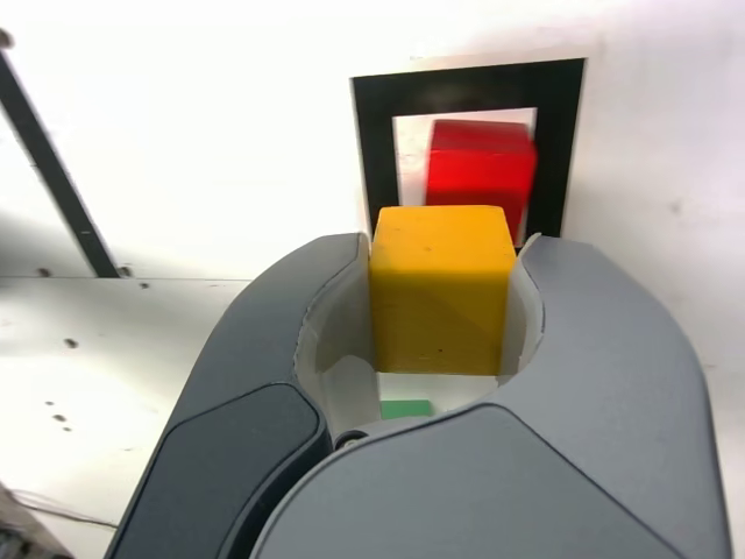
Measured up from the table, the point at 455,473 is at 177 millimeters.
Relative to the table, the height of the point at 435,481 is 179 millimeters.
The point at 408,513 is 183 millimeters above the table.
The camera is 210 millimeters above the table.
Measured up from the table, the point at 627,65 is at 0 millimeters.
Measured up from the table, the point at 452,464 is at 176 millimeters.
